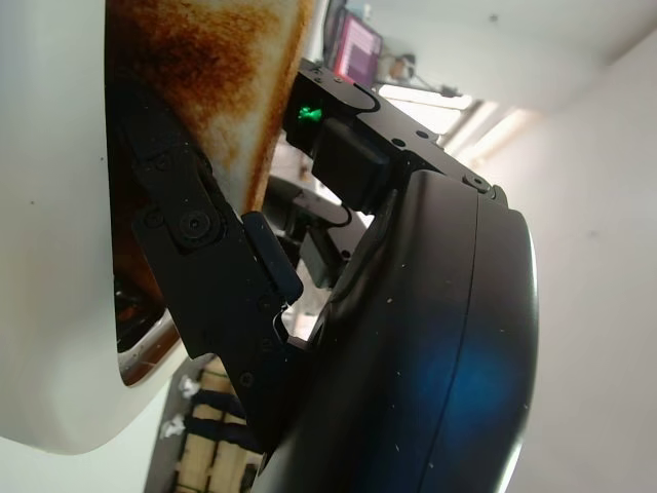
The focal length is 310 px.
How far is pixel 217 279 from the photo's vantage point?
0.072m

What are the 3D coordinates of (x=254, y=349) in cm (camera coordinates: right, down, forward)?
(-1.4, 2.4, 7.0)

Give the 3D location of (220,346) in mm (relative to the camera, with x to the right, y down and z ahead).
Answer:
(-22, 24, 70)

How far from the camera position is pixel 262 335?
0.070 metres

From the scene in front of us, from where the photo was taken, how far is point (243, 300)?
7.1cm

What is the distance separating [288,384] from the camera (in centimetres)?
6.8

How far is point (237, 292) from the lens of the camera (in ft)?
0.235

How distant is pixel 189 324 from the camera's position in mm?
71

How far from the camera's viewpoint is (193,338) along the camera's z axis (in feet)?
0.232

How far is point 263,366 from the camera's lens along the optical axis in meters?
0.069

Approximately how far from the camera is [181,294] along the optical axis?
7.2 centimetres
